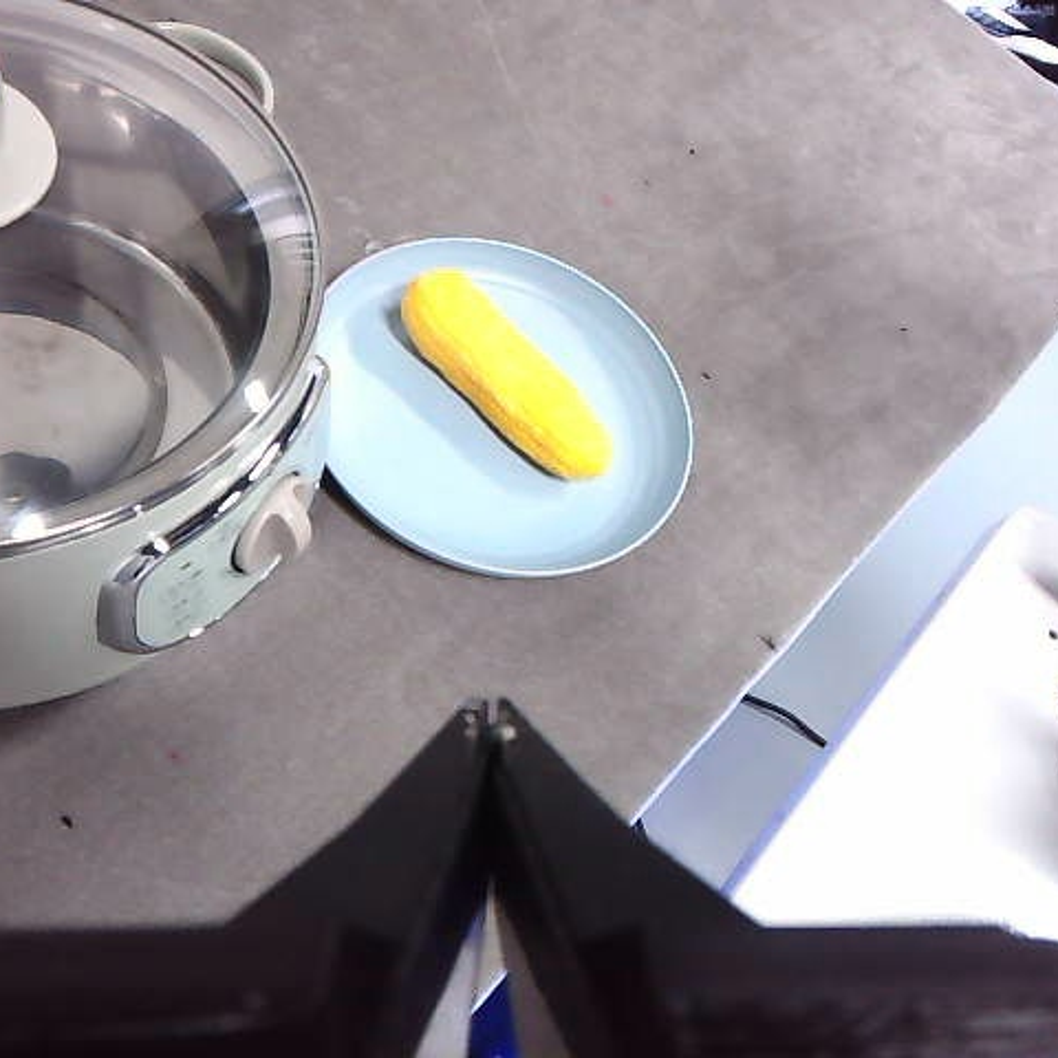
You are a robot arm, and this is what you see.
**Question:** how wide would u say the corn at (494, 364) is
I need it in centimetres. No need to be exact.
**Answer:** 4 cm.

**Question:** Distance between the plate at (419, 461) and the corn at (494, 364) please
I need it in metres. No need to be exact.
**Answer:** 0.06 m.

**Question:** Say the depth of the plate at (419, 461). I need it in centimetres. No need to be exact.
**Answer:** 48 cm.

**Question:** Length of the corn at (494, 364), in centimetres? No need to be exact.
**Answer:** 13 cm.

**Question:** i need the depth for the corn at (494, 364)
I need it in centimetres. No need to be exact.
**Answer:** 49 cm.

